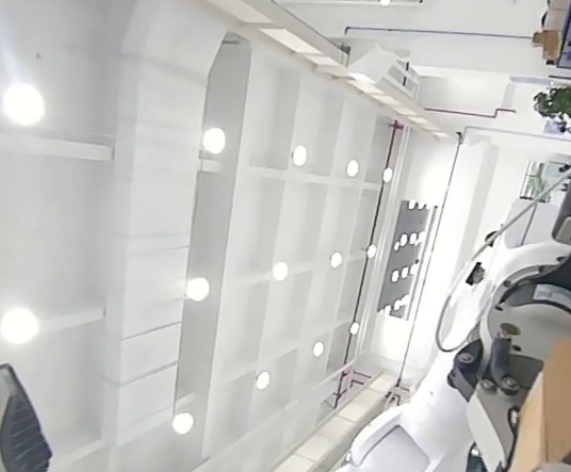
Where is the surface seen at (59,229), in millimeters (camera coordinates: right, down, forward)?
(-2028, -51, 4554)

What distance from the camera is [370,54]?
5.719m

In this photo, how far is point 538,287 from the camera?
1.052 ft

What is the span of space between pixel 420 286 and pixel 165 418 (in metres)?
3.875

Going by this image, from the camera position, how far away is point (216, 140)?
18.139ft

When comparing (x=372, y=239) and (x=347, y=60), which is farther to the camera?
(x=372, y=239)

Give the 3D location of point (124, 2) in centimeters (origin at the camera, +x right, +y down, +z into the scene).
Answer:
(-145.1, -203.0, 485.6)

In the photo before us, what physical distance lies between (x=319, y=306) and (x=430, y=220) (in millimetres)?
1955

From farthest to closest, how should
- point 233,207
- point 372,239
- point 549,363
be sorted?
1. point 372,239
2. point 233,207
3. point 549,363

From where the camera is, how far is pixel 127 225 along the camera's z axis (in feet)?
15.289

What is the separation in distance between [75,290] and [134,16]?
2.457m

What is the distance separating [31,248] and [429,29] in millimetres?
4389

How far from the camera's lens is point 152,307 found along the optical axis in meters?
4.920

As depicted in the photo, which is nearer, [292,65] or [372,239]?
[292,65]

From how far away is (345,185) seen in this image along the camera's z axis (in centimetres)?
719.5

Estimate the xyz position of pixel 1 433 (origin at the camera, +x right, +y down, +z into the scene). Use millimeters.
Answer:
(-53, 36, 88)

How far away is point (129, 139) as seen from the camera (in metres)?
4.671

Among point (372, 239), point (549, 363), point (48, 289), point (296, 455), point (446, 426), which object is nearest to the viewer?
point (549, 363)

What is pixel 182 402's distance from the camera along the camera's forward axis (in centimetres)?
547.9

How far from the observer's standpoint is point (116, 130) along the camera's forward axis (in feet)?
15.769

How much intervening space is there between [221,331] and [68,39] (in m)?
3.099

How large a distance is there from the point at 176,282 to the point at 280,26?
2.591 m

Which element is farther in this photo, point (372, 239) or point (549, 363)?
point (372, 239)
